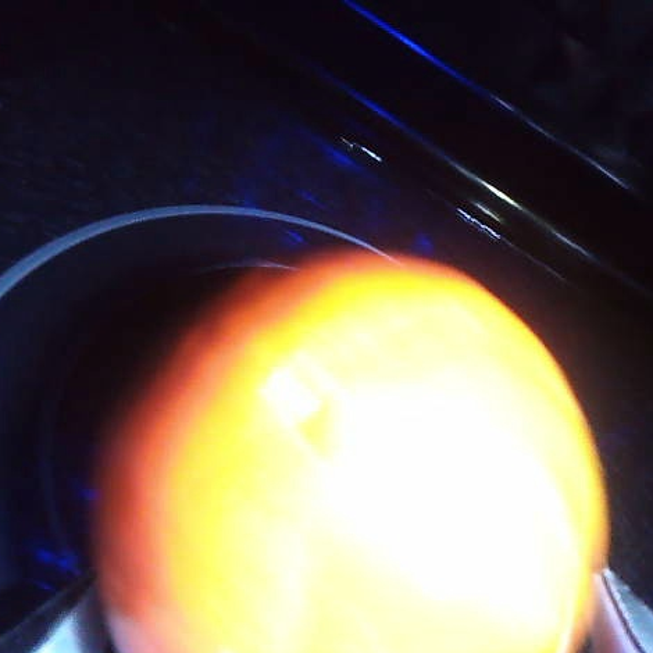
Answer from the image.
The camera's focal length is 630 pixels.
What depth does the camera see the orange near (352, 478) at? 84 millimetres.
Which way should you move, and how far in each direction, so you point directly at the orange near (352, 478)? 2 millimetres right, 21 millimetres up.
